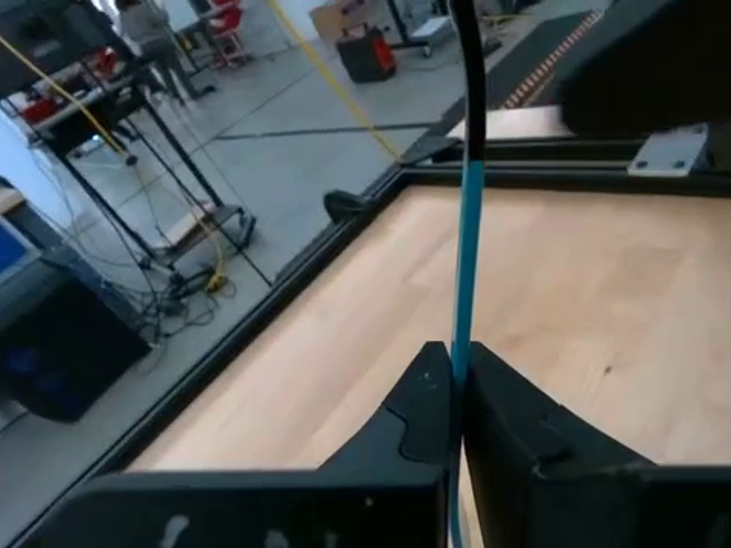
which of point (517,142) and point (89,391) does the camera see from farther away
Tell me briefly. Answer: Point (89,391), it's more distant.
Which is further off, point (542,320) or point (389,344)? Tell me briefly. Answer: Point (389,344) is deeper.
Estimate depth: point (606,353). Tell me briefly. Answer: Maybe 31.6 centimeters.
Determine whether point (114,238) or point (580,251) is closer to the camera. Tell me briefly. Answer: Should be point (580,251).
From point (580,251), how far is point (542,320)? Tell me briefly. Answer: 8.1 centimeters
